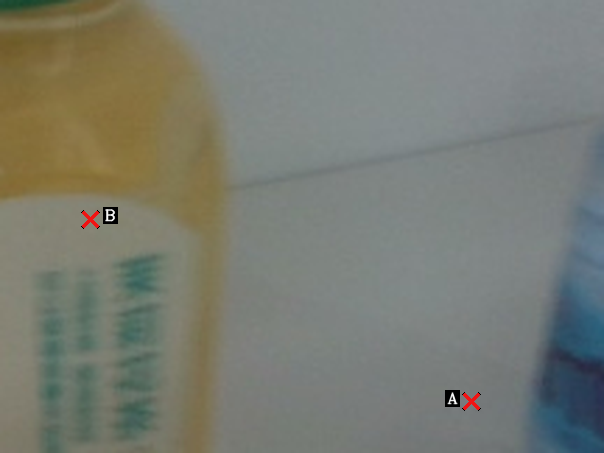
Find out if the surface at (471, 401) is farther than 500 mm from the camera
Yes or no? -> No.
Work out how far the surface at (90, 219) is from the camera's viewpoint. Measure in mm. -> 159 mm.
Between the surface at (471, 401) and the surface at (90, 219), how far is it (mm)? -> 197 mm.
